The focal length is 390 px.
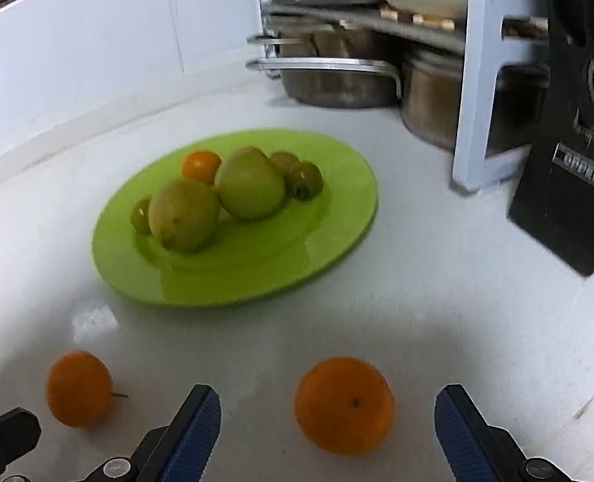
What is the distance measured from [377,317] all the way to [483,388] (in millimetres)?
71

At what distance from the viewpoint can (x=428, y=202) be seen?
0.287m

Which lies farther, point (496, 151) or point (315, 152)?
point (315, 152)

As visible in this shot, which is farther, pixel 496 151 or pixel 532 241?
pixel 496 151

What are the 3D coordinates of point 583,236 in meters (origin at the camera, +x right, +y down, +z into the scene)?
(0.185, -0.008, 0.203)

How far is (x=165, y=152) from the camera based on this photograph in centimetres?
41.3

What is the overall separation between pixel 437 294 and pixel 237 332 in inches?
4.67

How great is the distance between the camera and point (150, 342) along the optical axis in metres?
0.214

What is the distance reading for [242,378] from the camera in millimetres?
190

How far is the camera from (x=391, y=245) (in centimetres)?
25.5

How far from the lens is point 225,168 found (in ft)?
0.870

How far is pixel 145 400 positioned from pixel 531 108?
1.210 ft

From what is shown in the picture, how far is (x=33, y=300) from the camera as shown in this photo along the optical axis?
256mm

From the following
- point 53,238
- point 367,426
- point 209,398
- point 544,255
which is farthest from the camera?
point 53,238

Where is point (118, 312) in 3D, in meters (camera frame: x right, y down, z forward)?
(-0.118, 0.044, 0.235)

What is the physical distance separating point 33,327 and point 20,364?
0.034 m

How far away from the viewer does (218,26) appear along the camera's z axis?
0.504 m

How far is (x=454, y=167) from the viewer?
0.269 meters

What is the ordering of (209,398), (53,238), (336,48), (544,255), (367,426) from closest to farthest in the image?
(209,398) < (367,426) < (544,255) < (53,238) < (336,48)

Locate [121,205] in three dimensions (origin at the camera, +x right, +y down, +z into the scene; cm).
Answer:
(-14.8, -3.2, 30.6)

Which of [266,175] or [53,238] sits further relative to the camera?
[53,238]

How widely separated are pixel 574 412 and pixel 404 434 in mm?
92

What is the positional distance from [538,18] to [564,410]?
255 millimetres
